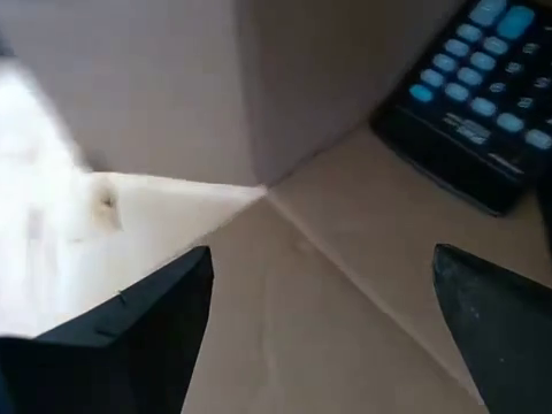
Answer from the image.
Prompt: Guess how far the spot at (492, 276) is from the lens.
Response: roughly 8.4cm

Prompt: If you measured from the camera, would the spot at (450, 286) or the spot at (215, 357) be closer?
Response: the spot at (450, 286)

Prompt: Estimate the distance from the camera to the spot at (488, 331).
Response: roughly 8.0cm

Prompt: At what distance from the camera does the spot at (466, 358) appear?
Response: roughly 9.0cm

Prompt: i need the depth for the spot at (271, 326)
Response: roughly 22.1cm

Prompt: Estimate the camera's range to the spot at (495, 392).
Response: roughly 7.9cm

